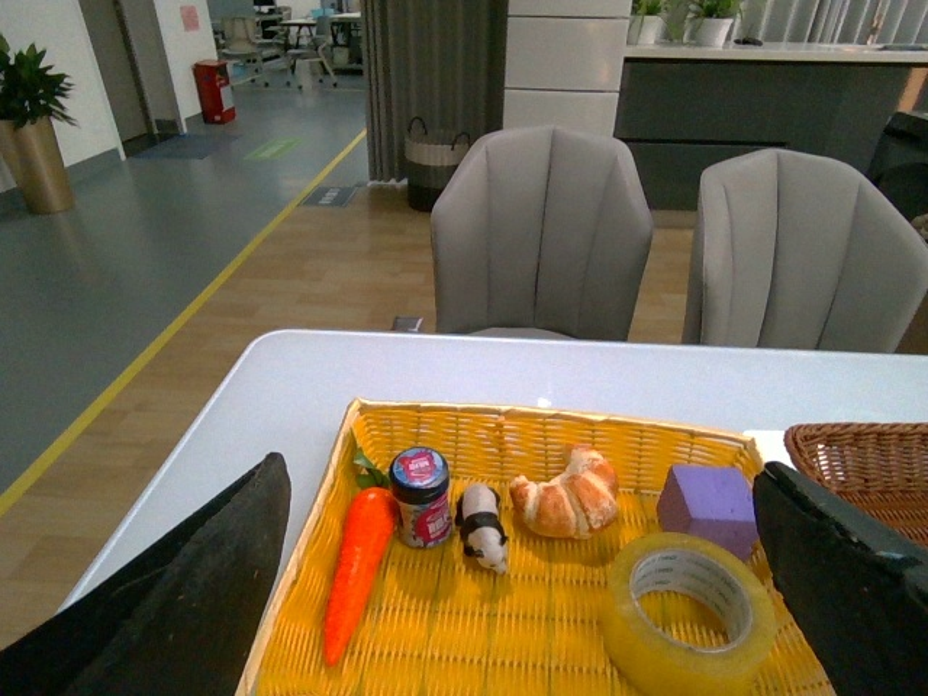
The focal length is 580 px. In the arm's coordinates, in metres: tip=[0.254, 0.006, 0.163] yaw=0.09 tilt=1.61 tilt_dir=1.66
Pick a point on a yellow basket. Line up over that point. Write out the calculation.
Yellow basket: pixel (509, 624)
Going straight down, the gripper lands: below the picture
Error right in the picture ≈ 0.038 m
Error up in the picture ≈ 0.211 m
Picture right, in the arm's axes = (cos(yaw), sin(yaw)) = (cos(0.09), sin(0.09)) = (0.996, 0.090)
Picture up, in the arm's axes = (-sin(yaw), cos(yaw)) = (-0.090, 0.996)
Move = error right × picture right + error up × picture up = 0.038 × (0.996, 0.090) + 0.211 × (-0.090, 0.996) = (0.019, 0.214) m
New position = tip + move = (0.254, 0.006) + (0.019, 0.214) = (0.273, 0.220) m
Length of the move = √(0.019² + 0.214²) = 0.215 m
Lined up before moving (within 0.02 m)? 0.215 ≥ 0.02, so no
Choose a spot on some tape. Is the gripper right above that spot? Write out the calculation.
Tape: pixel (682, 664)
Going straight down, the gripper lands: below the picture
Error right in the picture ≈ 0.139 m
Error up in the picture ≈ 0.150 m
Picture right, in the arm's axes = (cos(yaw), sin(yaw)) = (cos(0.09), sin(0.09)) = (0.996, 0.090)
Picture up, in the arm's axes = (-sin(yaw), cos(yaw)) = (-0.090, 0.996)
Move = error right × picture right + error up × picture up = 0.139 × (0.996, 0.090) + 0.150 × (-0.090, 0.996) = (0.125, 0.162) m
New position = tip + move = (0.254, 0.006) + (0.125, 0.162) = (0.379, 0.168) m
Length of the move = √(0.125² + 0.162²) = 0.205 m
Lined up (within 0.02 m)? 0.205 ≥ 0.02, so no
